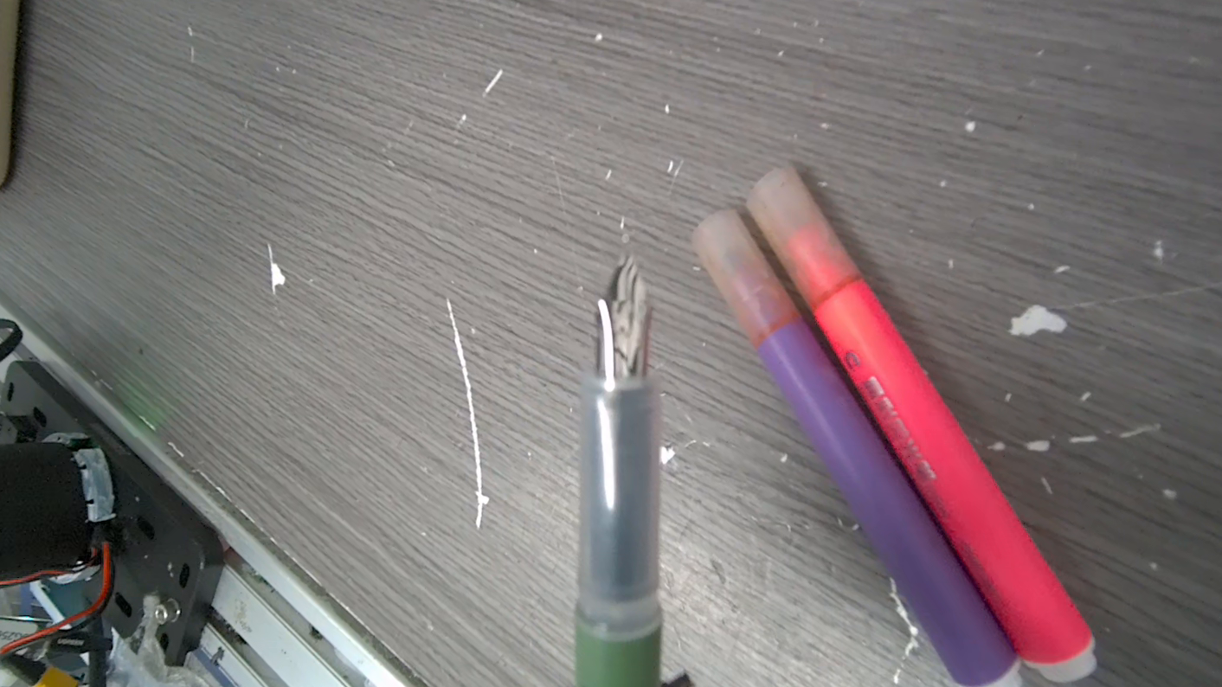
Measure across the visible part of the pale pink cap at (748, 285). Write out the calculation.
Real span ≈ 3.5 cm
Edges: (708, 218), (776, 330)
Span in pixels = √((776 − 708)² + (330 − 218)²) = 131 px
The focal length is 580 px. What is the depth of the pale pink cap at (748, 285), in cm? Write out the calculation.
Distance from the camera = focal length × real span / span in pixels = 580 × 3.5 / 131 = 15.5 cm
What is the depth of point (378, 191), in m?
0.233
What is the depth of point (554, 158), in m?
0.200
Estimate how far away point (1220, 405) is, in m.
0.129
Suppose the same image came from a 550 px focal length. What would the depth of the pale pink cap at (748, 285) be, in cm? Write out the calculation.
Distance from the camera = focal length × real span / span in pixels = 550 × 3.5 / 131 = 14.7 cm
